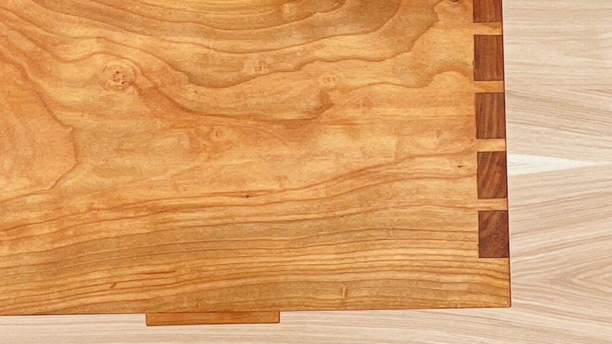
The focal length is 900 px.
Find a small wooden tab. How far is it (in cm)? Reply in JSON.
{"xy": [214, 317], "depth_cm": 65.6}
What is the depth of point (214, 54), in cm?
64.5
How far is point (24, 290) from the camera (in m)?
0.637
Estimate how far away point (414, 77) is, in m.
0.650
